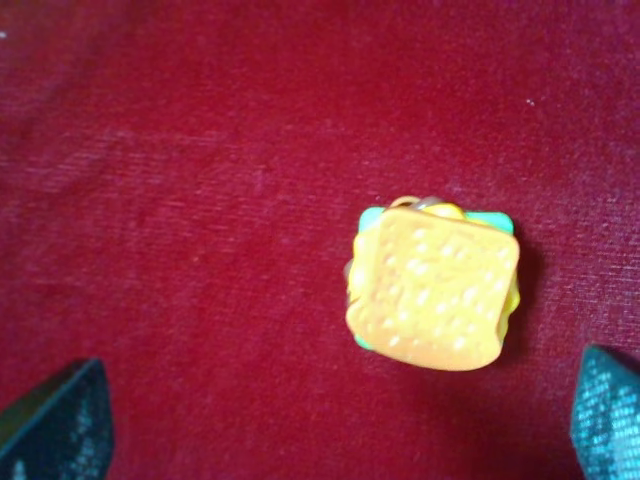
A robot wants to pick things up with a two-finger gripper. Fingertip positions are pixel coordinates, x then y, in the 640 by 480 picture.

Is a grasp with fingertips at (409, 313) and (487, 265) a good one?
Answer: No

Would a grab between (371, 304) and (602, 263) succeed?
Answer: No

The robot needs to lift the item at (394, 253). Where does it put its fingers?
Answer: [[319, 290], [545, 257]]

